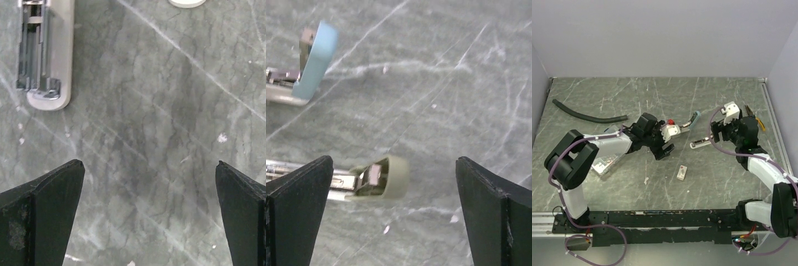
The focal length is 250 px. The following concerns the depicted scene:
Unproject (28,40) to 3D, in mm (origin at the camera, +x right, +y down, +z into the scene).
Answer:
(-65, -59, 167)

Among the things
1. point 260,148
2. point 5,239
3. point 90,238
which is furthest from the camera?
point 90,238

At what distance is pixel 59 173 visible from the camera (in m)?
0.121

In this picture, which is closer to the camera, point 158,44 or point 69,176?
point 69,176

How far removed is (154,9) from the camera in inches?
7.03

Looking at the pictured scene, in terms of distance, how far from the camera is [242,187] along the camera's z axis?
0.319 feet

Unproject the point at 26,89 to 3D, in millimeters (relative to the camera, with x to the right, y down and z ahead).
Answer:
(-65, -27, 163)

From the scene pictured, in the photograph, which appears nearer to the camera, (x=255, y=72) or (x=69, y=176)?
(x=69, y=176)

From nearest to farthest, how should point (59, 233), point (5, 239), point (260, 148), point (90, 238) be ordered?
point (5, 239) < point (59, 233) < point (260, 148) < point (90, 238)

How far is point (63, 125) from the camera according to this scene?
190 millimetres

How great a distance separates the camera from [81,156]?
0.187m

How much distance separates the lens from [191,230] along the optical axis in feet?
0.567

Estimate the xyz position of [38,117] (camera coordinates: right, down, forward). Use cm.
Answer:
(-6.9, -1.2, 19.3)

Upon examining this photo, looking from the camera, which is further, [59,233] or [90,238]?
[90,238]

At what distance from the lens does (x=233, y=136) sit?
16.8cm

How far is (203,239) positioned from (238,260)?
70 millimetres

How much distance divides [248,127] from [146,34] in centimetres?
9.7

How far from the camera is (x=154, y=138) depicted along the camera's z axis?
0.178 m

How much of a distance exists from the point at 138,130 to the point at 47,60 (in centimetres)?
7.5

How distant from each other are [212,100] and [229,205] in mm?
79

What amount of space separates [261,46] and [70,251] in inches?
7.83

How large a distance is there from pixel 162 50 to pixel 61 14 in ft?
0.235

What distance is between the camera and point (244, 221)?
95 mm
